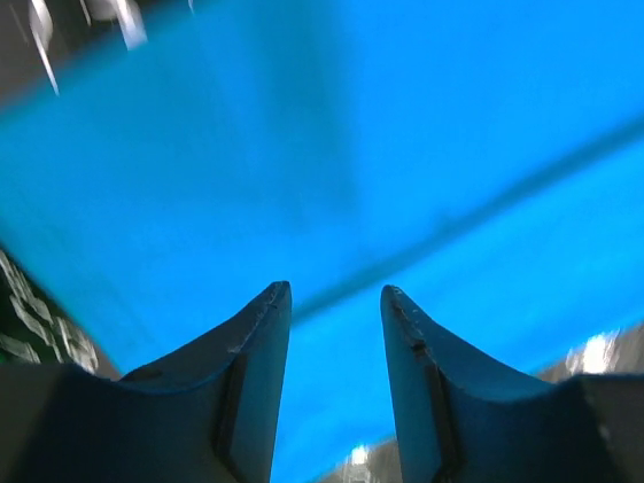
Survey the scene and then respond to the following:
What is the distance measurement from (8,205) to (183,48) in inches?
3.81

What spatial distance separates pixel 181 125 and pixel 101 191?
0.04 metres

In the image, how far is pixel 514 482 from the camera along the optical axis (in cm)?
4.7

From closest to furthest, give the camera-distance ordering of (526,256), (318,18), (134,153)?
(318,18)
(134,153)
(526,256)

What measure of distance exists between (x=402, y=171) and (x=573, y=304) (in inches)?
4.44

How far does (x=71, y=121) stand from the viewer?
0.17m

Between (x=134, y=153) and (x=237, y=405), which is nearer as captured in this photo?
(x=237, y=405)

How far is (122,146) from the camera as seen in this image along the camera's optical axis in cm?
17.1

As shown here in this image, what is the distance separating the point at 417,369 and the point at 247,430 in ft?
0.11

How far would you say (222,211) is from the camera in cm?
18.5

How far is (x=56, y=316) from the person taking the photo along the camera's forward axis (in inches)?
8.47

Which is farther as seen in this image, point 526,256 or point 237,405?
point 526,256

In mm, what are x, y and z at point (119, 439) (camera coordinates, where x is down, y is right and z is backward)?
(19, -19, -43)

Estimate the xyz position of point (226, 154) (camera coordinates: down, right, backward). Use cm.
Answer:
(-3.4, -3.6, -17.3)

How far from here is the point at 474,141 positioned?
0.559 feet

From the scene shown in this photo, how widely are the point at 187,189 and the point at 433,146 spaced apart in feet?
0.32

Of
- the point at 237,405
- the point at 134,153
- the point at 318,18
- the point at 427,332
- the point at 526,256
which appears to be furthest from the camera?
the point at 526,256

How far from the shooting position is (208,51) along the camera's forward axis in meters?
0.16

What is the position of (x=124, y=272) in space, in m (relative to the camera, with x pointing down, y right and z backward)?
(0.013, -0.086, -0.197)

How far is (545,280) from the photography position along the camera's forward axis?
202 mm

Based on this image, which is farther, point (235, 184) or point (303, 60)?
point (235, 184)

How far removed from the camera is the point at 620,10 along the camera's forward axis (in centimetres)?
14.8

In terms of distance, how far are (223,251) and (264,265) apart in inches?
0.73
